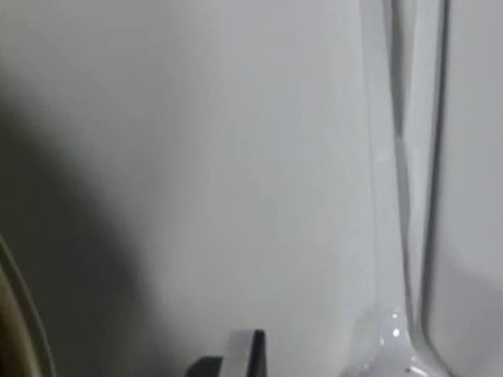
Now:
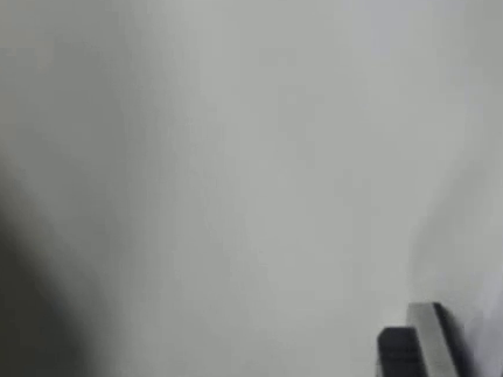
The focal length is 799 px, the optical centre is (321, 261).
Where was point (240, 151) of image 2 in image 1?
[258, 105]
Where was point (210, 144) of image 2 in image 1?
[233, 100]
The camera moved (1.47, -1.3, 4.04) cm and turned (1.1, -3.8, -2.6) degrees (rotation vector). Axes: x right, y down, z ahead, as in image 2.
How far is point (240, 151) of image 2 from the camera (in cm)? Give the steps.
In image 1: (258, 105)
Lens distortion: small
Without the rotation = (258, 105) rotated by (-1.1, 3.8, 2.6) degrees = (318, 120)
Shift in x = 318 - 240 = 78 px
Pixels from centre = 318 - 321 = -3 px
Depth = (focal length · move right - pixels from centre · move ahead) / shift = (799 · 1.47 - (-3) · 4.04) / 78 = (1174.53 - (-12.12)) / 78 = 1186.65 / 78 = 15.2 cm
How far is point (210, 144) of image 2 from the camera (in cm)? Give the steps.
In image 1: (233, 100)
Lens distortion: small
Without the rotation = (233, 100) rotated by (-1.1, 3.8, 2.6) degrees = (294, 114)
Shift in x = 294 - 210 = 84 px
Pixels from centre = 294 - 321 = -27 px
Depth = (focal length · move right - pixels from centre · move ahead) / shift = (799 · 1.47 - (-27) · 4.04) / 84 = (1174.53 - (-109.08)) / 84 = 1283.61 / 84 = 15.3 cm
